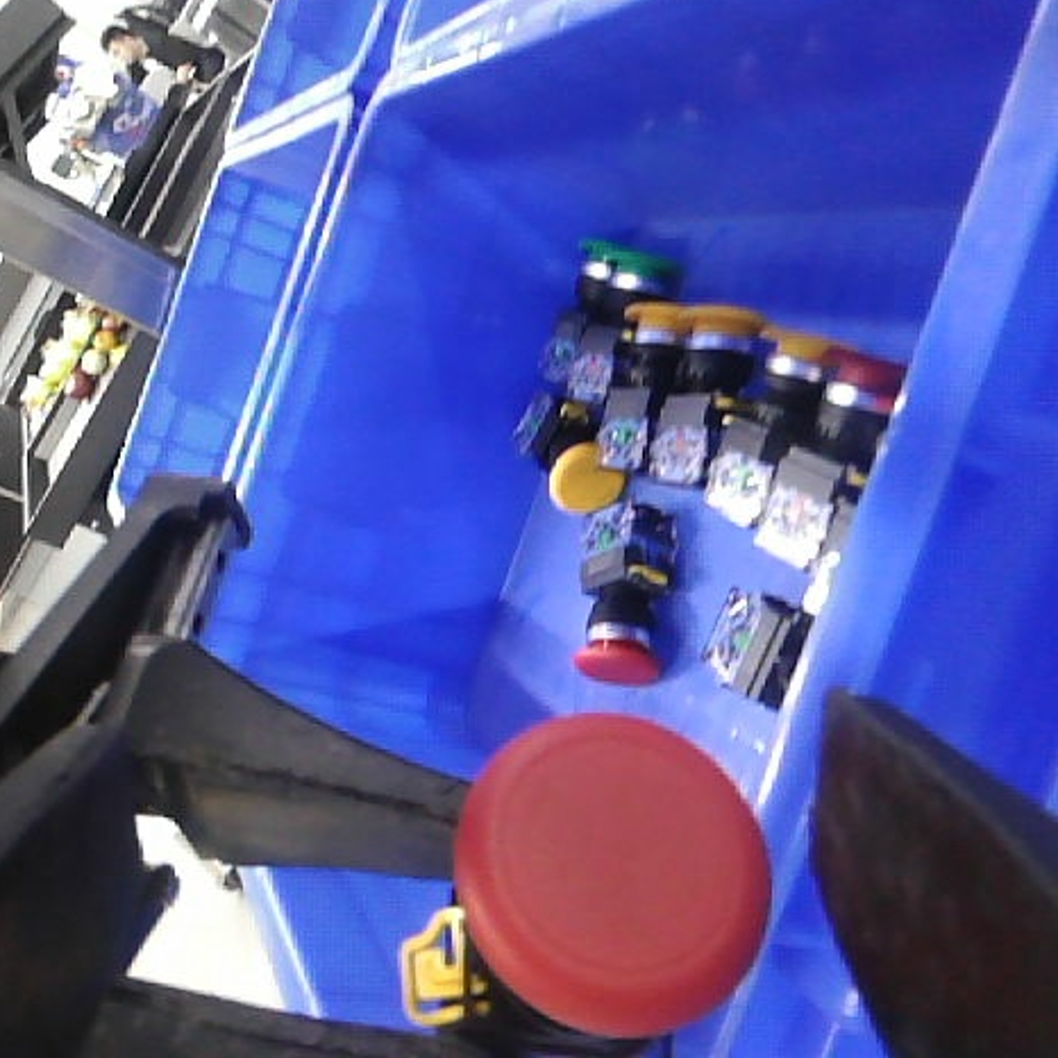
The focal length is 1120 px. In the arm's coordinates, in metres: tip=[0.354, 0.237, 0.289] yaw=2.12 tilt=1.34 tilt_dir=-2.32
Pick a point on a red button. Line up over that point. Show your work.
Red button: pixel (611, 875)
Spot straight below the gripper: (643, 872)
Gap right in the picture ~ -0.003 m
Gap up in the picture ~ 0.001 m
Picture right, in the arm's axes = (cos(yaw), sin(yaw)) = (cos(2.12), sin(2.12)) = (-0.522, 0.853)
Picture up, in the arm's axes = (-sin(yaw), cos(yaw)) = (-0.853, -0.522)
Move = gap right * picture right + gap up * picture up = -0.003 * (-0.522, 0.853) + 0.001 * (-0.853, -0.522) = (0.001, -0.003) m
New position = tip + move = (0.354, 0.237) + (0.001, -0.003) = (0.355, 0.234) m
Length of the move = sqrt(0.001**2 + (-0.003)**2) = 0.003 m
Already lined up (within 0.02 m)? 0.003 < 0.02, so yes
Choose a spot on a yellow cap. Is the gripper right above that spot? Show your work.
Yellow cap: pixel (582, 489)
Spot straight below the gripper: (643, 872)
Gap right in the picture ~ -0.152 m
Gap up in the picture ~ 0.331 m
Picture right, in the arm's axes = (cos(yaw), sin(yaw)) = (cos(2.12), sin(2.12)) = (-0.522, 0.853)
Picture up, in the arm's axes = (-sin(yaw), cos(yaw)) = (-0.853, -0.522)
Move = gap right * picture right + gap up * picture up = -0.152 * (-0.522, 0.853) + 0.331 * (-0.853, -0.522) = (-0.203, -0.302) m
New position = tip + move = (0.354, 0.237) + (-0.203, -0.302) = (0.151, -0.065) m
Length of the move = sqrt((-0.203)**2 + (-0.302)**2) = 0.364 m
Lined up (within 0.02 m)? 0.364 >= 0.02, so no
